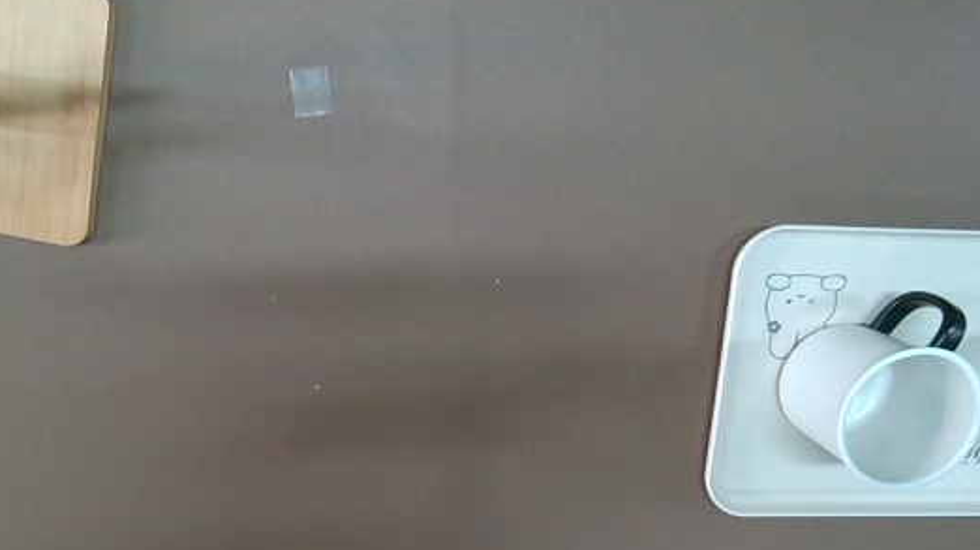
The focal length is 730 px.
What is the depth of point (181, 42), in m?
0.451
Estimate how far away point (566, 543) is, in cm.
55.3
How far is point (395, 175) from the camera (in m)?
0.479
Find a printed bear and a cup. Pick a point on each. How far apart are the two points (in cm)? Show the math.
Printed bear: pixel (800, 299), depth ≈ 51.4 cm
Cup: pixel (896, 406), depth ≈ 52.3 cm
Gap in the image plane ≈ 10.7 cm
Depth gap = 52.3 - 51.4 = 0.9 cm
Total distance = sqrt(gap in the image plane^2 + depth gap^2) = sqrt(10.7^2 + 0.9^2) = 10.7 cm
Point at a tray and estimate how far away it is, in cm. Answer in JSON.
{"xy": [766, 472], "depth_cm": 54.6}
